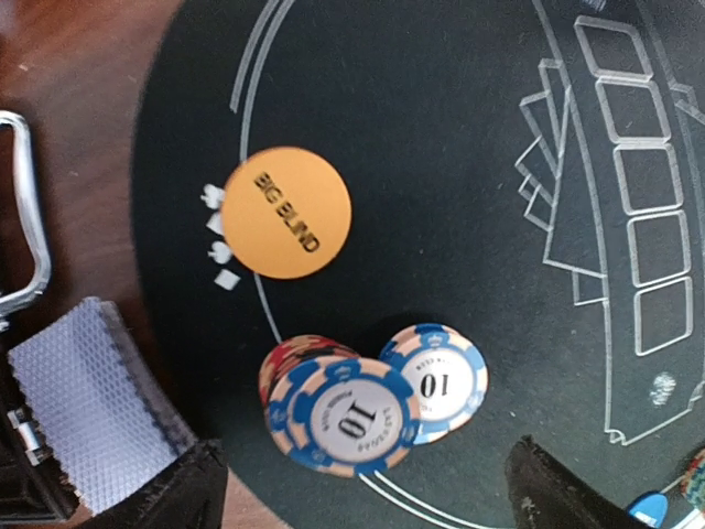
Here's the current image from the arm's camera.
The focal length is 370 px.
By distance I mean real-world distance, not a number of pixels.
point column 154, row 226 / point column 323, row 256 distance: 7 cm
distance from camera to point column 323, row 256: 13 cm
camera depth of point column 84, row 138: 13 cm
